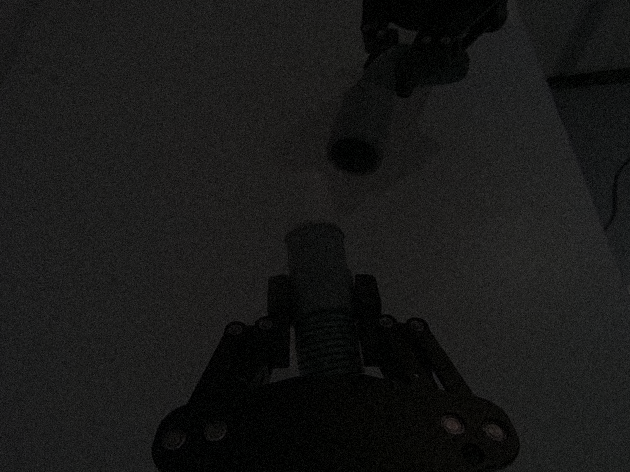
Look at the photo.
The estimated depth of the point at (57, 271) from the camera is 29.7 cm.
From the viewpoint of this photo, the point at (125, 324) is 27.0 cm away.
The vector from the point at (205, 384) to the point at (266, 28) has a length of 37.7 cm.
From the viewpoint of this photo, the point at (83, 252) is 30.2 cm away.
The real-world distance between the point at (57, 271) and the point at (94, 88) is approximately 19.7 cm.
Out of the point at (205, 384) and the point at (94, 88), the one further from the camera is the point at (94, 88).
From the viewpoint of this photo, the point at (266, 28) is 39.9 cm away.
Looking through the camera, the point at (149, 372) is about 25.2 cm away.
